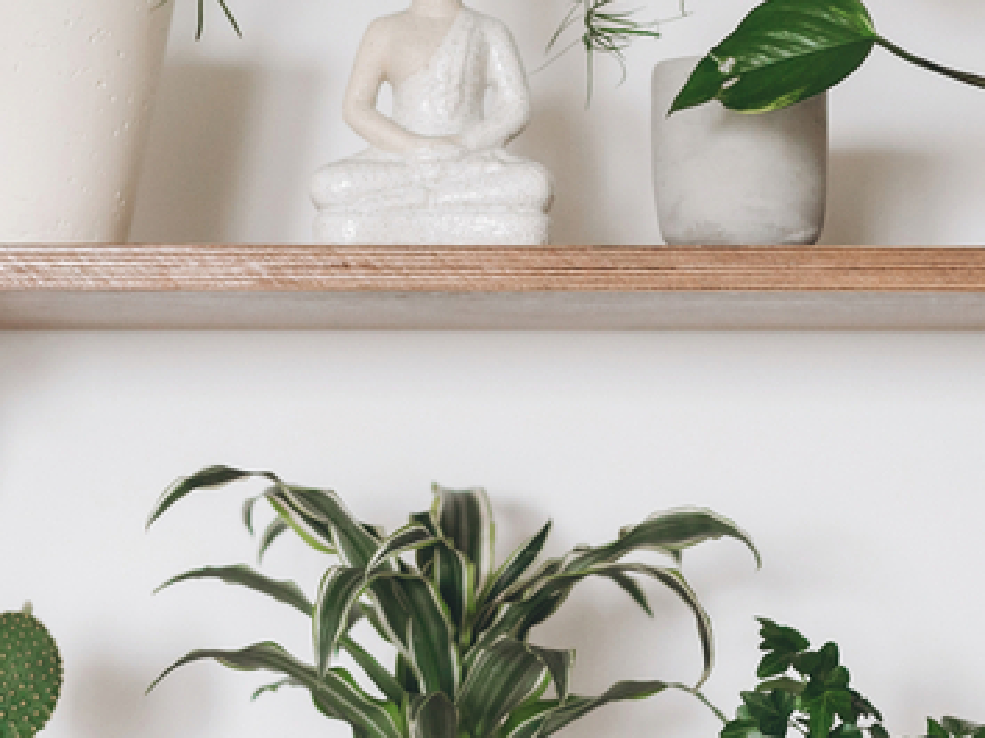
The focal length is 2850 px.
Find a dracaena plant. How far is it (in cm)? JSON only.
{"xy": [443, 639], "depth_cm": 130.3}
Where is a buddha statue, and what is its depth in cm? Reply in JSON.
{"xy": [435, 96], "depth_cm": 133.1}
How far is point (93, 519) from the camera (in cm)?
143.6
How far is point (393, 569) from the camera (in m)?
1.28
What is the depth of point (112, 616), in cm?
143.0
